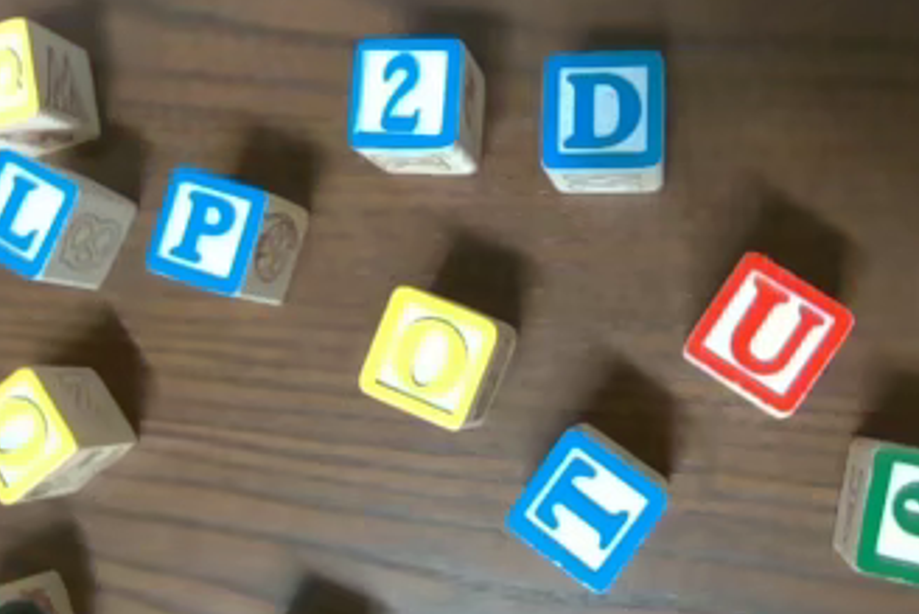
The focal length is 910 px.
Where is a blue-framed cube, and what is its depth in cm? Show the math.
Location: (589, 511)
Opposite edges: (552, 559), (627, 454)
Apparent size = √((627 - 552)² + (559 - 454)²) = 129 px
Actual size ≈ 3.2 cm
Depth = focal length × actual size / apparent size = 910 × 3.2 / 129 = 22.6 cm
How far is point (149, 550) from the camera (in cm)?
27.9
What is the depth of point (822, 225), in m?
0.24
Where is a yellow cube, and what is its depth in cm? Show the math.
Location: (438, 357)
Opposite edges: (415, 413), (459, 306)
Apparent size = √((459 - 415)² + (413 - 306)²) = 116 px
Actual size ≈ 2.9 cm
Depth = focal length × actual size / apparent size = 910 × 2.9 / 116 = 22.8 cm
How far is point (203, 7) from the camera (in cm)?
28.6
